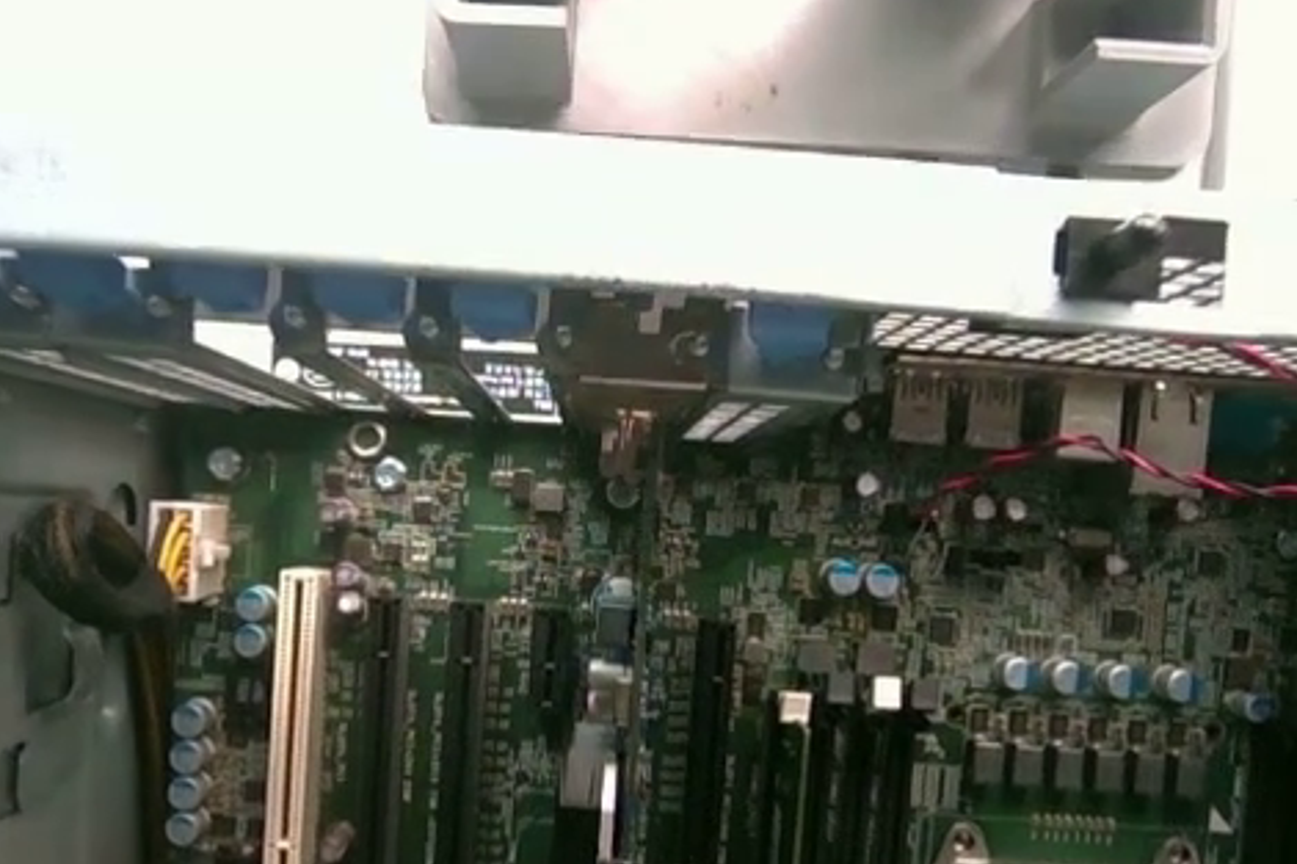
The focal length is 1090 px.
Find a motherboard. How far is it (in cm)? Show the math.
Pixel: (917, 699)
Edge pixels: (174, 716), (1250, 743)
Span in the image = √((1250 − 174)² + (743 − 716)²) = 1076 px
Physical span ≈ 27.3 cm
Distance = focal length × physical span / span in the image = 1090 × 27.3 / 1076 = 27.7 cm
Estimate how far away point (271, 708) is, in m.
0.274
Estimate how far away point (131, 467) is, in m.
0.259
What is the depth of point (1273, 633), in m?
0.275
